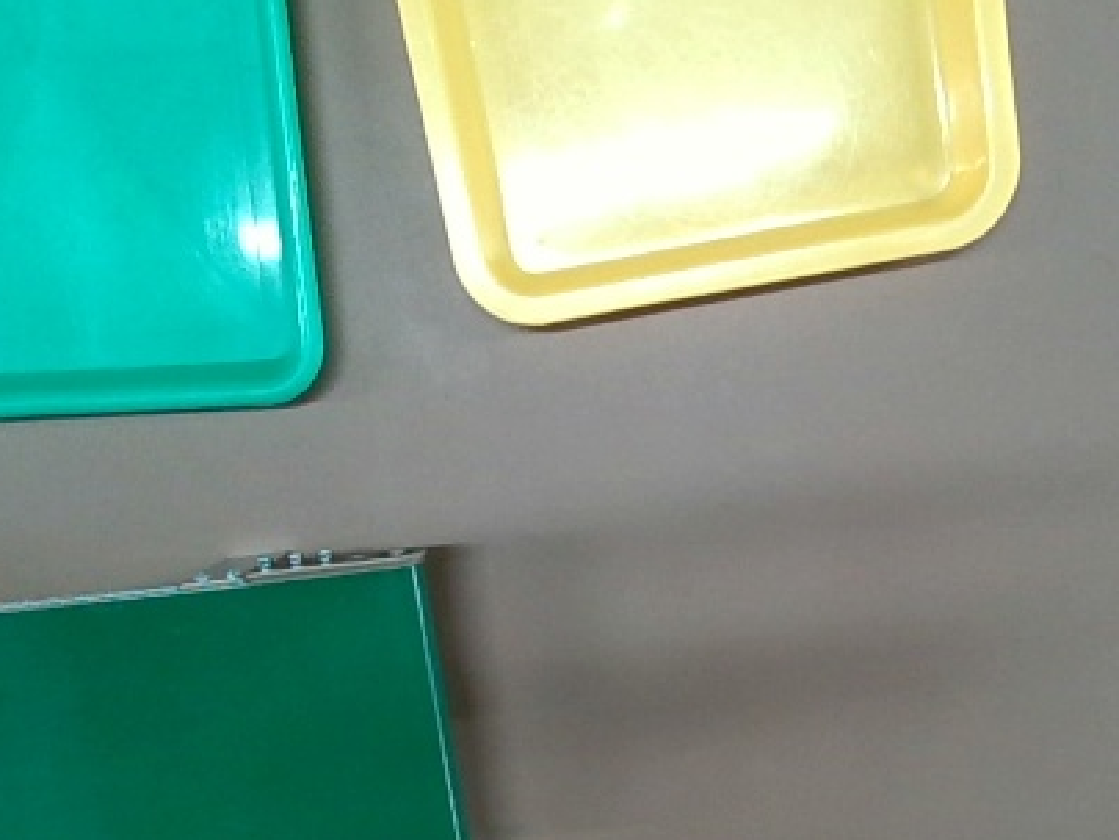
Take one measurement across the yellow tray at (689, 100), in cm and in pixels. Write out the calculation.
True size ≈ 26.4 cm
Opposite edges: (426, 118), (1007, 64)
Size in the image = √((1007 - 426)² + (118 - 64)²) = 584 px
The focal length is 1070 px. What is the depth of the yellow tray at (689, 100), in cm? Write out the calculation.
Distance = focal length · true size / size in the image = 1070 · 26.4 / 584 = 48.4 cm
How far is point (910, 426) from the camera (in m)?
0.538
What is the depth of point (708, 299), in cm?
52.6
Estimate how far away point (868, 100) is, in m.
0.505
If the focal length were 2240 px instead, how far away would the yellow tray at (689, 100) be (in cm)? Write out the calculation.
Distance = focal length · true size / size in the image = 2240 · 26.4 / 584 = 101.3 cm
